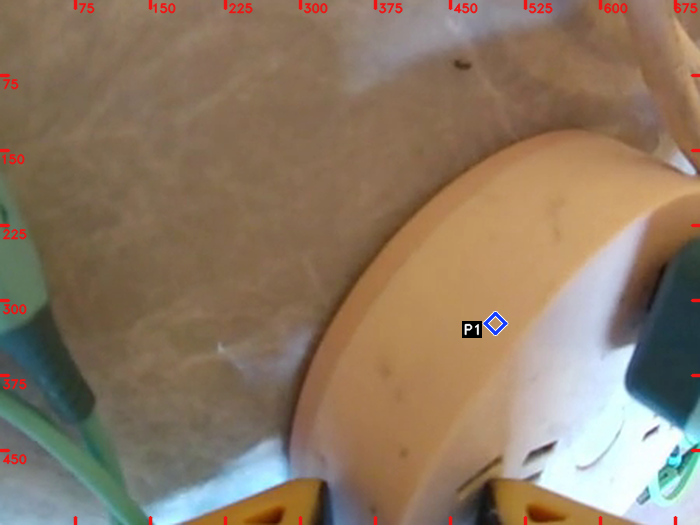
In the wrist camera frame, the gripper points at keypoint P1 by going up.
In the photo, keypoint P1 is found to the right of the gripper.
